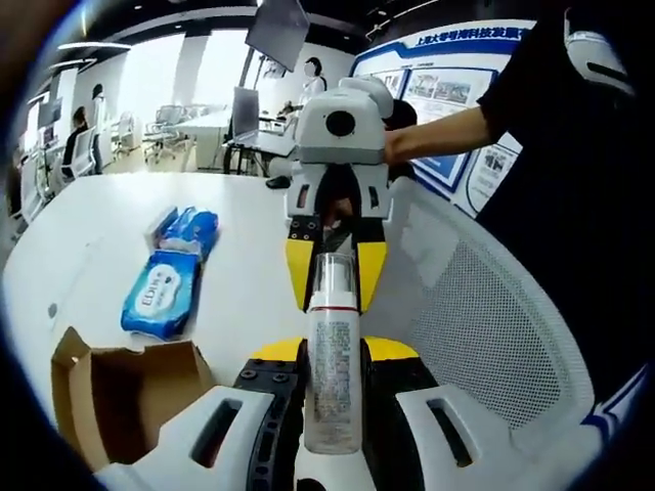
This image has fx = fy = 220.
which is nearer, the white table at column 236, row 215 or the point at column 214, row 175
the white table at column 236, row 215

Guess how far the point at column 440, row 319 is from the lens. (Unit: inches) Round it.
10 in

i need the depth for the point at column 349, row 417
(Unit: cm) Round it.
8 cm

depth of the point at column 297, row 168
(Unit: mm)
186 mm

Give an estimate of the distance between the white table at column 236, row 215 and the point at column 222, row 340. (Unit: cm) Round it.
36 cm

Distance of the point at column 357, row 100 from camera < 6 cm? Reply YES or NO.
NO

